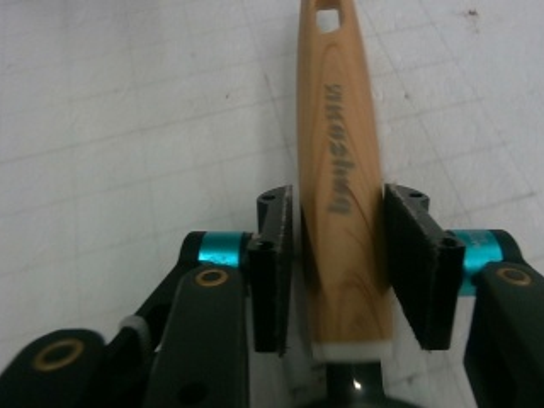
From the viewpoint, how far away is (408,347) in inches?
3.86

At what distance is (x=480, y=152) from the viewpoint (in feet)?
0.392

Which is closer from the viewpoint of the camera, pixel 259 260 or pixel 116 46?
pixel 259 260

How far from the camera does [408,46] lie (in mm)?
140

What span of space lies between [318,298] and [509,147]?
90 millimetres

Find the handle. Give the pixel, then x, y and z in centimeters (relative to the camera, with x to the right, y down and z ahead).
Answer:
(342,170), at (1.7, -0.8, 8.7)

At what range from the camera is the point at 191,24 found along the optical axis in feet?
0.499

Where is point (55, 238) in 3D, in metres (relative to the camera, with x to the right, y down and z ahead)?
(-0.067, 0.011, 0.120)

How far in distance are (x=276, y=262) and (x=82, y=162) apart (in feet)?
0.306

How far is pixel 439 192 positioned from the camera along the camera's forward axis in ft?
0.377

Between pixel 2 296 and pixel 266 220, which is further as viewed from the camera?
pixel 2 296

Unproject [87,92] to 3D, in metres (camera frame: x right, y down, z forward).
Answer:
(-0.068, -0.041, 0.142)

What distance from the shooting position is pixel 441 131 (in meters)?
0.124

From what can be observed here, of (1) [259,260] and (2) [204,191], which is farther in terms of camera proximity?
(2) [204,191]

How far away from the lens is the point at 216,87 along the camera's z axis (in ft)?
0.454

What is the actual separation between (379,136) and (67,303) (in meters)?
0.110

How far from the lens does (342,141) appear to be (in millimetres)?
90

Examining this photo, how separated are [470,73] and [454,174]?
45 mm
